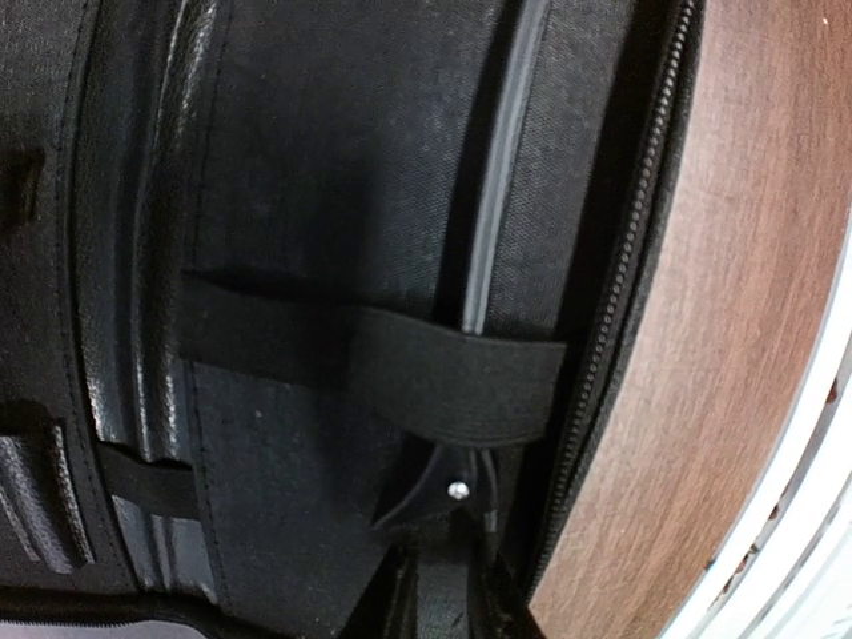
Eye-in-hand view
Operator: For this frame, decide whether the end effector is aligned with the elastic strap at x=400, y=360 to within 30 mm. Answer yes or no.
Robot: No.
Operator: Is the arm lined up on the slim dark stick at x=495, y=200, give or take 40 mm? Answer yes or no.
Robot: No.
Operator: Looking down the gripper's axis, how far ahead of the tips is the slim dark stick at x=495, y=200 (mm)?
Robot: 8
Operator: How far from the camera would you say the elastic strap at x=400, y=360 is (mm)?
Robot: 74
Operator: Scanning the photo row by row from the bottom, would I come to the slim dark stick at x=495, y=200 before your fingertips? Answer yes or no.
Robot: No.
